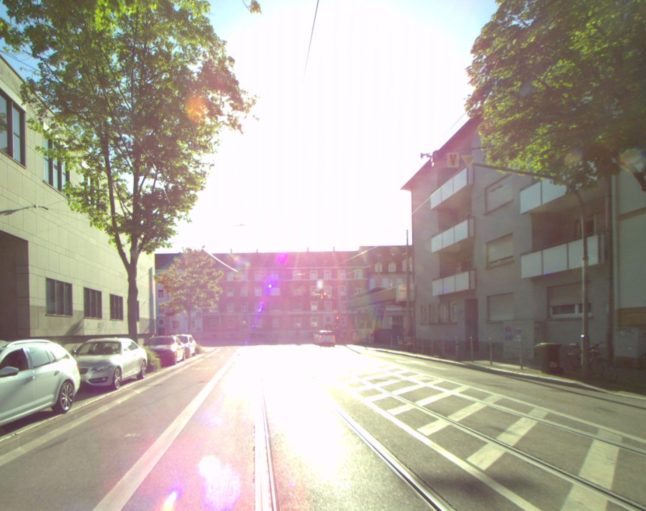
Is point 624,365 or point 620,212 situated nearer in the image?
point 624,365

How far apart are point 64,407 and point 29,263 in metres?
10.8

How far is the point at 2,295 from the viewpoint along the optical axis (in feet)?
46.9

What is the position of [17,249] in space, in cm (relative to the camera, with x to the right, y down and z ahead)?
(-1230, -39, 1446)

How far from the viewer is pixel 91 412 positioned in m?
7.42

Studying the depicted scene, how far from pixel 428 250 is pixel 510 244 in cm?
895

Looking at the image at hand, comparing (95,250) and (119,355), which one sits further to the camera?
(95,250)

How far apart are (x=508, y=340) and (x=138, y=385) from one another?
646 inches

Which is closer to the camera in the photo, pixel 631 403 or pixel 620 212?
pixel 631 403

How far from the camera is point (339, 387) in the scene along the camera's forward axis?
1110 cm

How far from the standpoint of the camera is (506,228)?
2161 cm

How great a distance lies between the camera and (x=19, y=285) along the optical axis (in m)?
14.2

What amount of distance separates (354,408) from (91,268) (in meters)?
18.6

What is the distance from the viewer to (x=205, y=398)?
359 inches

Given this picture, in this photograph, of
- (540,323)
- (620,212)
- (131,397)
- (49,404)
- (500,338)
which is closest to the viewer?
(49,404)

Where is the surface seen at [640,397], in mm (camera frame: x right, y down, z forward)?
(7020, 3307, 9962)

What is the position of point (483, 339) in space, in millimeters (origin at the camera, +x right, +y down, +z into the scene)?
(8302, 4628, 22600)

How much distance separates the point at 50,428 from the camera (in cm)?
611

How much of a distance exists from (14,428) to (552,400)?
36.6 feet

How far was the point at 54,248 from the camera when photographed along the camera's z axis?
1678 centimetres

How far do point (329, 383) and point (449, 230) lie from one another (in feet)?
63.1

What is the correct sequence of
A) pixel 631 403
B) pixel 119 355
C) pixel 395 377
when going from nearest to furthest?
pixel 631 403 < pixel 119 355 < pixel 395 377

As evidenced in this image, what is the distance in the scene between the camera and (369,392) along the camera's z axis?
34.1 ft
